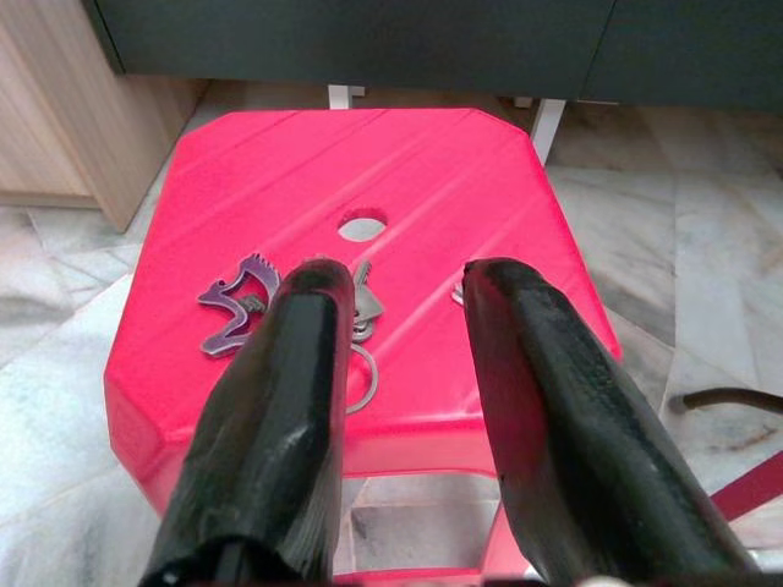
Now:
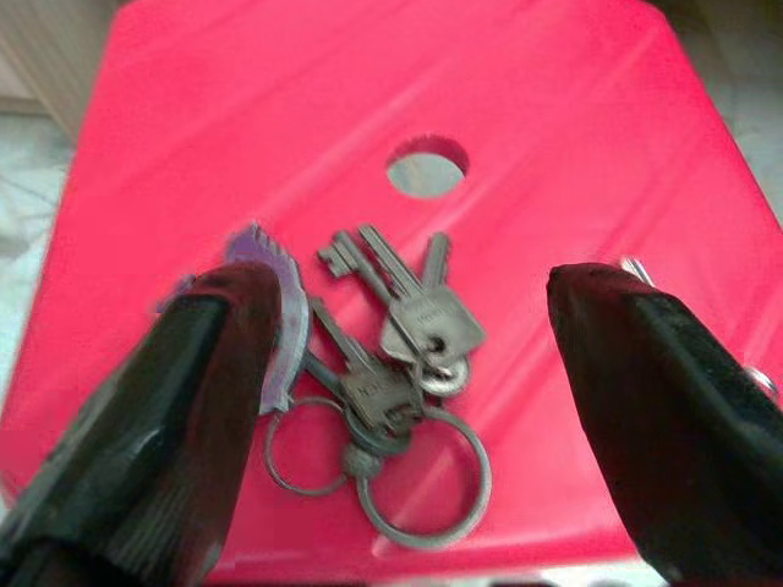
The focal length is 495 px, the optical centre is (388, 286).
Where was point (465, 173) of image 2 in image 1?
[386, 226]
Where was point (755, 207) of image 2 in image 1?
[560, 240]
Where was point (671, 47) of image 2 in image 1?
[527, 149]
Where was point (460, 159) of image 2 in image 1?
[383, 219]
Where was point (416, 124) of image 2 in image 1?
[358, 199]
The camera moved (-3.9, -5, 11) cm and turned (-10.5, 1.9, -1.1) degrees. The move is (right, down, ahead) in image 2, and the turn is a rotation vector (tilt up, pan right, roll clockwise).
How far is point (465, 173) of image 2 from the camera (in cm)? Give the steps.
Match in image 1: (386, 226)
Lens distortion: small
With the camera's turn undone = (386, 226) rotated by (10.5, -1.9, 1.1) degrees = (371, 131)
Shift in x = 371 - 465 = -94 px
Pixels from centre = 371 - 388 = -17 px
Depth = (focal length * move right - pixels from centre * move ahead) / shift = (495 * (-3.9) - (-17) * 11) / (-94) = (-1930.5 - (-187)) / (-94) = -1743.5 / (-94) = 18.5 cm
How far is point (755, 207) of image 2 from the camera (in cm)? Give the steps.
Match in image 1: (560, 240)
Lens distortion: small
With the camera's turn undone = (560, 240) rotated by (10.5, -1.9, 1.1) degrees = (549, 150)
Shift in x = 549 - 755 = -206 px
Pixels from centre = 549 - 388 = 161 px
Depth = (focal length * move right - pixels from centre * move ahead) / shift = (495 * (-3.9) - 161 * 11) / (-206) = (-1930.5 - 1771) / (-206) = -3701.5 / (-206) = 18.0 cm
